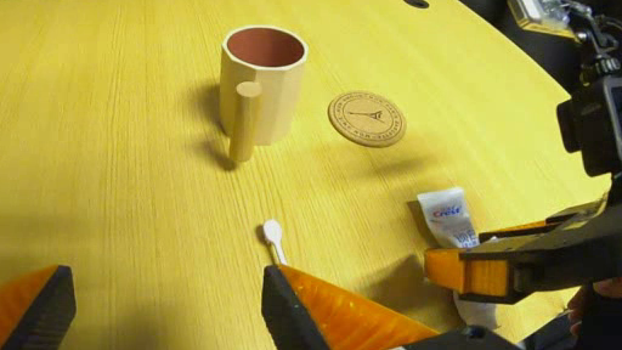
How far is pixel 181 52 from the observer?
451 mm

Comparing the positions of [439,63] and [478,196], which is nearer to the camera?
[478,196]

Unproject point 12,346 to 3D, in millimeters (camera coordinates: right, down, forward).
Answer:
(-71, 60, 74)

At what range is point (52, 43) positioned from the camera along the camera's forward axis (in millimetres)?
412

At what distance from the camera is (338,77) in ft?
1.570

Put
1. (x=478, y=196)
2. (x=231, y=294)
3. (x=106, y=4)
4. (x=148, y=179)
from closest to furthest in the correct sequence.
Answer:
1. (x=231, y=294)
2. (x=148, y=179)
3. (x=478, y=196)
4. (x=106, y=4)

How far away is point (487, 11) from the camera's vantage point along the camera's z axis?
0.876 metres

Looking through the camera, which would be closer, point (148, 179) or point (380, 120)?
point (148, 179)

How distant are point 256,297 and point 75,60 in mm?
388

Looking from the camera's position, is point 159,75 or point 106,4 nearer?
point 159,75

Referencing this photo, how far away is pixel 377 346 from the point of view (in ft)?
0.334

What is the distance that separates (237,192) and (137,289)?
13.0cm

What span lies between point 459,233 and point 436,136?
15.3 centimetres

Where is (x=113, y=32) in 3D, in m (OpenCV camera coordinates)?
(-0.268, -0.224, 0.453)

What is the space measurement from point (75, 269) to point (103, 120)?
0.609 ft

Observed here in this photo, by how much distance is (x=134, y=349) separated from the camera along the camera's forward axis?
23.6 cm

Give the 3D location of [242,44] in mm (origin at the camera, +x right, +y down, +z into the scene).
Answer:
(-62, -141, 347)

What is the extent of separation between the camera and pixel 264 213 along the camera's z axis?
337 mm

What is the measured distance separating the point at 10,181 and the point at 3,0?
47.8 cm

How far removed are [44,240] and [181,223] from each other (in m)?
0.118

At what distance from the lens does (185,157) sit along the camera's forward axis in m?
0.352

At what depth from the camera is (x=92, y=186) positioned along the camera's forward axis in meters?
0.306

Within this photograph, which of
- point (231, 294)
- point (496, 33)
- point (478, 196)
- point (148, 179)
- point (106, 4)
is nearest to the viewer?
point (231, 294)
